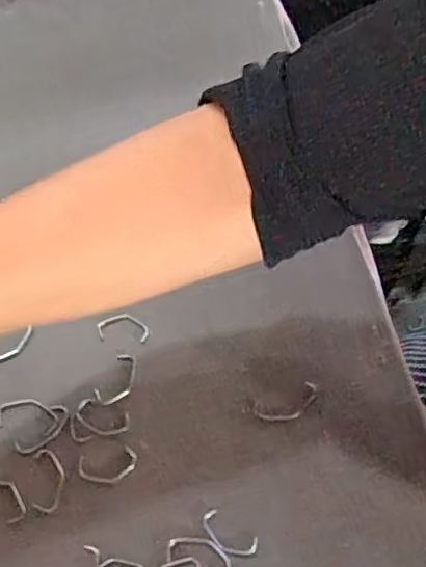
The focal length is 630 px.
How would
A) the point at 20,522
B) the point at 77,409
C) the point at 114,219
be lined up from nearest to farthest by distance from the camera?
the point at 114,219
the point at 20,522
the point at 77,409

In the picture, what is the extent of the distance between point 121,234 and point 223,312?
0.127m

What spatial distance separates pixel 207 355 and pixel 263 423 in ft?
0.184

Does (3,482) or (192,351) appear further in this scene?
(192,351)

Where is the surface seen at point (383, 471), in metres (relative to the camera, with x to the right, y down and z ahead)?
(0.098, 0.108, 0.357)

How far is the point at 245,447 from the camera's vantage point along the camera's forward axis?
36.7 cm

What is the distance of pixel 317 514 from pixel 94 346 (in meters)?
0.171

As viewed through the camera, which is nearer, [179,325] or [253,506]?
[253,506]

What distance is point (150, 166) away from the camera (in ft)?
0.993

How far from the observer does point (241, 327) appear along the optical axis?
408mm

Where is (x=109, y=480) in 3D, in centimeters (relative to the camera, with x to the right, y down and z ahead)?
(-6.0, 11.5, 35.3)

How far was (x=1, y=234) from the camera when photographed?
0.291m

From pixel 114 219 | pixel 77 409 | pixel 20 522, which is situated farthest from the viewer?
pixel 77 409

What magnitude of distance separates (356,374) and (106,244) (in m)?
0.181

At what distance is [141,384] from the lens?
384mm

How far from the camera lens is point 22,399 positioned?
14.87 inches

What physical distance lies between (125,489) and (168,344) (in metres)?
0.096

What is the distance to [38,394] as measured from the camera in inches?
14.93

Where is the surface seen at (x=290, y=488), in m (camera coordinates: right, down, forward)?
(0.045, 0.118, 0.354)

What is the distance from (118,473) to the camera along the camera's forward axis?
355 mm

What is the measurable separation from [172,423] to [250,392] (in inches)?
2.06

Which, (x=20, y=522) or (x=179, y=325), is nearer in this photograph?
(x=20, y=522)

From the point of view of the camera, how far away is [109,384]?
1.257 feet
